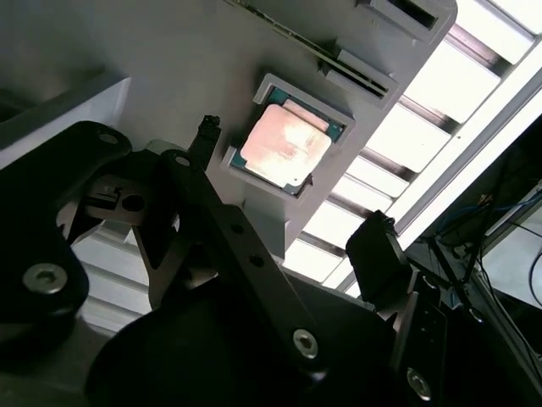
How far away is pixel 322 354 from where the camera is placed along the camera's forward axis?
0.06 metres

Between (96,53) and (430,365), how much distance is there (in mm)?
210

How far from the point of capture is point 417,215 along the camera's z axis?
245mm

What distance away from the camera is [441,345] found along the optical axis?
0.268 feet

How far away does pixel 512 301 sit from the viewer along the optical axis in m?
1.38

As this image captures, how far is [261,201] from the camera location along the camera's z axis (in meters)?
0.23

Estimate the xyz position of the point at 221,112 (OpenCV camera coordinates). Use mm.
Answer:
(-29, -53, 201)

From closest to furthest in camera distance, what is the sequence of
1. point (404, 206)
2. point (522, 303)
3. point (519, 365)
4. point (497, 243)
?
point (519, 365)
point (404, 206)
point (497, 243)
point (522, 303)

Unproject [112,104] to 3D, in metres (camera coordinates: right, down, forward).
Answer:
(-0.089, -0.055, 0.189)

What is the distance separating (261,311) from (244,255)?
0.02 meters

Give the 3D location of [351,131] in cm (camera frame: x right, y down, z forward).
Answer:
(5.0, -4.2, 20.4)

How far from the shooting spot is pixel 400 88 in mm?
189

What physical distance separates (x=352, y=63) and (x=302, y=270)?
17.1 centimetres

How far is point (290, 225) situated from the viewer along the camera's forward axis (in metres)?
0.24

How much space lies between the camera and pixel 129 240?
0.878ft

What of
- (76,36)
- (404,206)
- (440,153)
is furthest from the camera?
(404,206)

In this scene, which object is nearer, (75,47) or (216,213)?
(216,213)

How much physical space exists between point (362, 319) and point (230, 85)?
0.15 m

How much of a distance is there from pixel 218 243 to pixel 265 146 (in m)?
0.12

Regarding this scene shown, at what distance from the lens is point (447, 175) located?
8.93 inches

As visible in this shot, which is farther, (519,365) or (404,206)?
(404,206)

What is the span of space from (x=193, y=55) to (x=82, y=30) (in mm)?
61

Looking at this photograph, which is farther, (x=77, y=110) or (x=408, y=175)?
(x=408, y=175)
